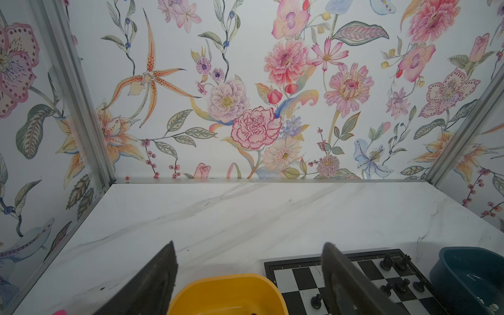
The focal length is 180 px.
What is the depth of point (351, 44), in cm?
48.1
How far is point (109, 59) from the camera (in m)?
0.413
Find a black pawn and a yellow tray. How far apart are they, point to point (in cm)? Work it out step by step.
Black pawn: at (317, 299), depth ≈ 29.0 cm
Yellow tray: at (235, 294), depth ≈ 28.6 cm
Offset across the image ≈ 13.5 cm
Depth offset = 29.0 - 28.6 = 0.4 cm
Straight-line distance = √(offset across the image² + depth offset²) = √(13.5² + 0.4²) = 13.5 cm
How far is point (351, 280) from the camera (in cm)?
6.8
